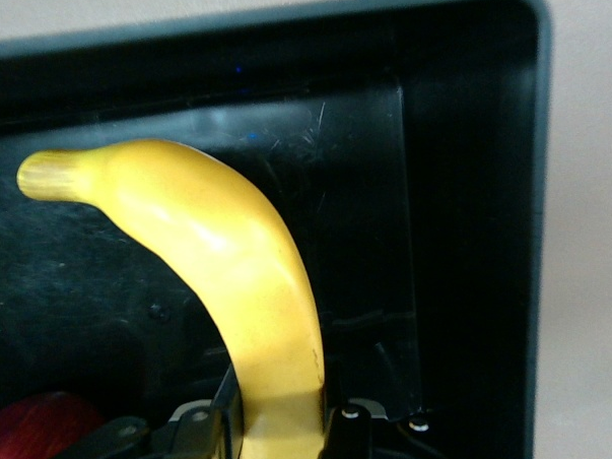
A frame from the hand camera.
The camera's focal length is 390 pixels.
- Can you measure pixel column 483, row 320 to pixel column 506, row 401? Answer in m.
= 0.033
- I need to know: is pixel column 344, row 386 over 0.4 m from the camera?
= No.
- Distance from pixel column 341, row 124 to pixel column 69, row 11? Answer in m.
= 0.136
- What's nearer the camera in this picture, pixel column 341, row 124 or pixel column 587, row 346?
= pixel column 341, row 124
- What's the straight distance from pixel column 344, row 386 over to pixel column 587, row 346? Answer in m.
= 0.170
